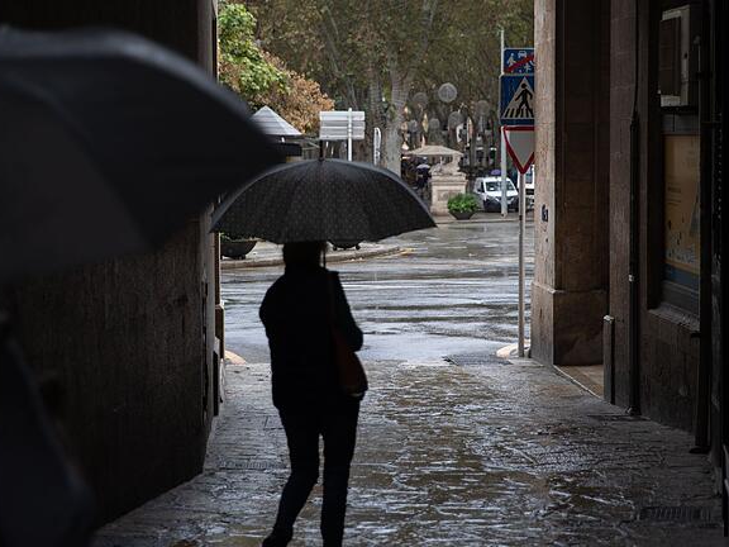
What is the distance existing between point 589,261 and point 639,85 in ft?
13.1

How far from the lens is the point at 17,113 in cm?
318

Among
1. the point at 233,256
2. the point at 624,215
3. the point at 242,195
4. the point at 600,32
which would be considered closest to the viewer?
the point at 242,195

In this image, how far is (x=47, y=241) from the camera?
3139 millimetres

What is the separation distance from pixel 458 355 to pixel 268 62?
85.0ft

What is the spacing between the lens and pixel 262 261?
33523 mm

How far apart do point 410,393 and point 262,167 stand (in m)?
11.0

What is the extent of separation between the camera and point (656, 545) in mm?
8129

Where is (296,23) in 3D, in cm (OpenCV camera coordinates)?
(-230, -850, 5590)

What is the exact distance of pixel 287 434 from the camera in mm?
7111

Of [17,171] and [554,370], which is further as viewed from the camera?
[554,370]

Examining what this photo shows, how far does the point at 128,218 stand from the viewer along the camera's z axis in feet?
10.6

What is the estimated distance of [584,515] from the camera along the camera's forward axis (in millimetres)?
8858

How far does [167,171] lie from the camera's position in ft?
11.1

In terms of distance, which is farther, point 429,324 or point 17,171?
point 429,324

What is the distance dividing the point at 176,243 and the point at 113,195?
6.46 m

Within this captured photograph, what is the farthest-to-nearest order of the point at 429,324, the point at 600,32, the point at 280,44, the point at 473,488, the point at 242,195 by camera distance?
1. the point at 280,44
2. the point at 429,324
3. the point at 600,32
4. the point at 473,488
5. the point at 242,195

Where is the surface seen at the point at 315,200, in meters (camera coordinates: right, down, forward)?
(-0.22, -0.33, 7.40)

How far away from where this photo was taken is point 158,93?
11.1 ft

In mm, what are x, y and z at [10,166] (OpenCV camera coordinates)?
(-680, -206, 3151)

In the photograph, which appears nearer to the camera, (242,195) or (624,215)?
(242,195)

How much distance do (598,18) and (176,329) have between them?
25.9 ft

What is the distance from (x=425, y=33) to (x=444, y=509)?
162 feet
